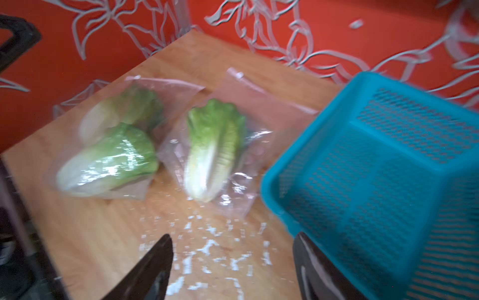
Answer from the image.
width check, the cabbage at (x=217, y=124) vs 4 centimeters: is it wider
Yes.
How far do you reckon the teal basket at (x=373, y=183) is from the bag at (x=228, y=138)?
It's about 30.1 centimeters.
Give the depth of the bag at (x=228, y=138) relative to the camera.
The camera is 30.9 centimeters from the bag at (x=228, y=138).
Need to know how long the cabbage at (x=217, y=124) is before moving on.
It's 17.8 centimeters long.
